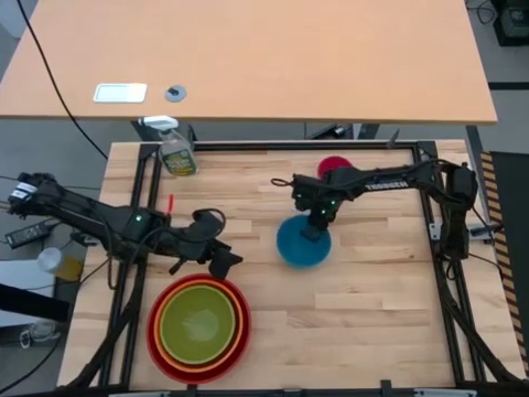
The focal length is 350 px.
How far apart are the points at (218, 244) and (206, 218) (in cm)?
10.6
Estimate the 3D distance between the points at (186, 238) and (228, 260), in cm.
11.0
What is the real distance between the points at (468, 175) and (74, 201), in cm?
77.9
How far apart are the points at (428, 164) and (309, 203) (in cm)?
33.0
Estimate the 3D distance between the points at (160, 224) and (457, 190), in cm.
59.2
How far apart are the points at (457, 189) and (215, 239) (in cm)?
54.7
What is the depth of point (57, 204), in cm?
66.5
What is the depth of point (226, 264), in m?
0.73
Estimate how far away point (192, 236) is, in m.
0.67
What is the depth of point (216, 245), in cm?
85.4
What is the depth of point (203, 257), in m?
0.77
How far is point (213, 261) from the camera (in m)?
0.74
